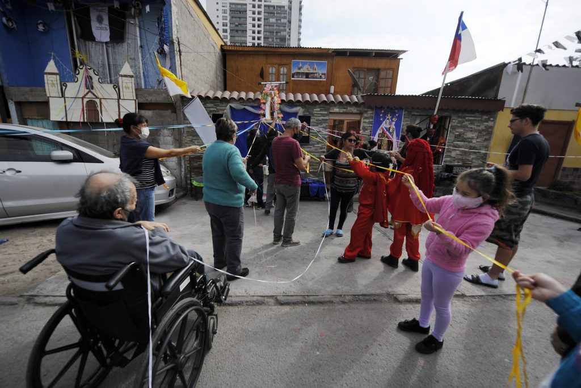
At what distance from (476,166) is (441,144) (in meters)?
1.49

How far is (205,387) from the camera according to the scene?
1.72 metres

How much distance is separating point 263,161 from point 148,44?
4602 millimetres

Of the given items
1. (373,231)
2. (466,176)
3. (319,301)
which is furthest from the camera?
(373,231)

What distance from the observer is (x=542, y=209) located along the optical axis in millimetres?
6863

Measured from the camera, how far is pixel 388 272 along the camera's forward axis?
10.6ft

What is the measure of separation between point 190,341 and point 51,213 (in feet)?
13.4

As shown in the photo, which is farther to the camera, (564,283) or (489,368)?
(564,283)

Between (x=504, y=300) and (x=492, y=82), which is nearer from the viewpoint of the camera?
(x=504, y=300)

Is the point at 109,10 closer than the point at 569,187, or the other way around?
the point at 109,10

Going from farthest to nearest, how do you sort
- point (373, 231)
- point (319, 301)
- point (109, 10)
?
point (109, 10) > point (373, 231) > point (319, 301)

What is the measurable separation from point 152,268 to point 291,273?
195 cm

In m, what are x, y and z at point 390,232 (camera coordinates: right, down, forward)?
(1.91, 0.72, 4.76)

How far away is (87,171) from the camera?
4188mm

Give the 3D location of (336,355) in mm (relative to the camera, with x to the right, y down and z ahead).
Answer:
(371, 1292, 2004)

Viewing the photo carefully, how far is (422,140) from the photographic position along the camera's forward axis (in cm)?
295

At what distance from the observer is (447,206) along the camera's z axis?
2010 millimetres

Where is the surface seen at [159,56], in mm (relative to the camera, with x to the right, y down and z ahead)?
(-3440, -3596, 6547)

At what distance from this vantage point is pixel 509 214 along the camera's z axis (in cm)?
279

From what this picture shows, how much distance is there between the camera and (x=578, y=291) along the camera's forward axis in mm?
990

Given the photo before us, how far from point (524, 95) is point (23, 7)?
15.0m

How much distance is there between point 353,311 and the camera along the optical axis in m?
2.51

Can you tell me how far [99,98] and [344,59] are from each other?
9.67 metres
